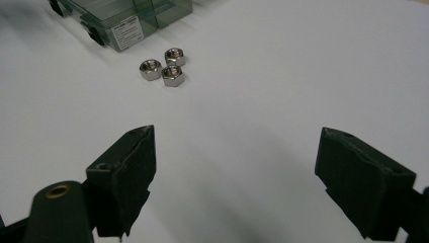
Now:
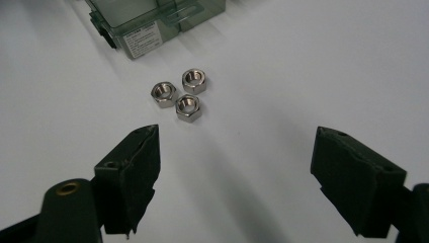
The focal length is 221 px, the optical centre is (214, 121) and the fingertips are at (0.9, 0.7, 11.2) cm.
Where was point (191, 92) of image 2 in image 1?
[173, 64]
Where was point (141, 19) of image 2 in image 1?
[125, 14]
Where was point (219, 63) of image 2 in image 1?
[193, 45]
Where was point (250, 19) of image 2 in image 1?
[214, 15]
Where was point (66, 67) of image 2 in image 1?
[59, 65]
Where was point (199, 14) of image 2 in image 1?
[171, 10]
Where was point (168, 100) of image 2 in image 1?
[154, 72]
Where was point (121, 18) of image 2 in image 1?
[109, 14]
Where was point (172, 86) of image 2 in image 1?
[156, 61]
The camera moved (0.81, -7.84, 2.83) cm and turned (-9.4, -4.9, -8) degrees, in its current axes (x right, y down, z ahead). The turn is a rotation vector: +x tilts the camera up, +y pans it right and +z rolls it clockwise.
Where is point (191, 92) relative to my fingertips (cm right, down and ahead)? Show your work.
Same point in image 1: (173, 64)
Lens distortion: small
Without the rotation = (173, 64) rotated by (9.4, 4.9, 8) degrees = (202, 20)
Shift in y = 20 - 92 = -72 px
Pixels from centre = 20 - 121 = -101 px
Depth = (focal length * move down - pixels from centre * move ahead) / shift = (221 * (-7.84) - (-101) * 2.83) / (-72) = (-1732.64 - (-285.83)) / (-72) = -1446.81 / (-72) = 20.1 cm
Right of the camera = (x - centre x) * depth / focal length = (191 - 214) * 20.1 / 221 = -2.1 cm
Down from the camera = (y - centre y) * depth / focal length = (92 - 121) * 20.1 / 221 = -2.6 cm
Offset = (right, down, depth) - fingertips = (-2.1, -2.6, 20.1) - (0.9, 0.7, 11.2) = (-3.0, -3.3, 8.9) cm
Would closing now pinch that exact spot? no
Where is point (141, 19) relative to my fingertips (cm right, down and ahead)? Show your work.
Same point in image 1: (125, 14)
Lens distortion: small
Without the rotation = (125, 14) rotated by (9.4, 4.9, 8) degrees = (158, -42)
Shift in y = -42 - 19 = -61 px
Pixels from centre = -42 - 121 = -163 px
Depth = (focal length * move down - pixels from centre * move ahead) / shift = (221 * (-7.84) - (-163) * 2.83) / (-61) = (-1732.64 - (-461.29)) / (-61) = -1271.35 / (-61) = 20.8 cm
Right of the camera = (x - centre x) * depth / focal length = (141 - 214) * 20.8 / 221 = -6.9 cm
Down from the camera = (y - centre y) * depth / focal length = (19 - 121) * 20.8 / 221 = -9.6 cm
Offset = (right, down, depth) - fingertips = (-6.9, -9.6, 20.8) - (0.9, 0.7, 11.2) = (-7.8, -10.3, 9.6) cm
Would closing now pinch that exact spot? no
